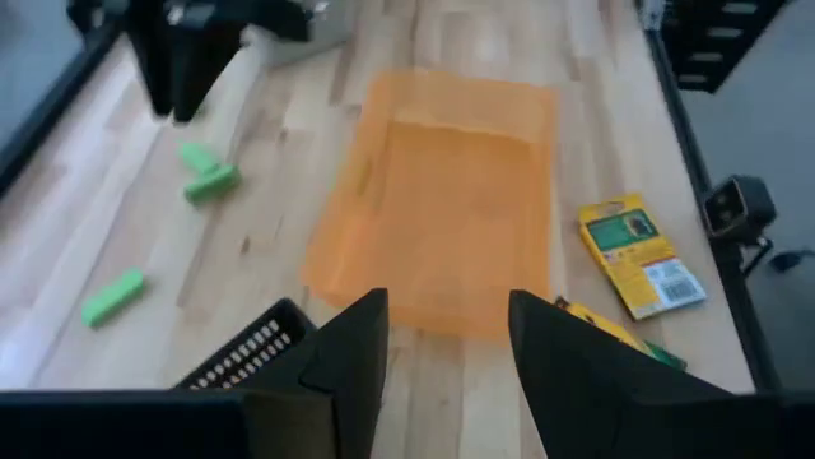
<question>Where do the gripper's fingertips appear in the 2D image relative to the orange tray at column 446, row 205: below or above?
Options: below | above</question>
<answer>below</answer>
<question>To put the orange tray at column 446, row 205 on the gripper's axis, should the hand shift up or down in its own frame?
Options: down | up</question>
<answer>down</answer>
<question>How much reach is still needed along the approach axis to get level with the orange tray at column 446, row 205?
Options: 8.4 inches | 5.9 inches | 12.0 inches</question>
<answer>12.0 inches</answer>
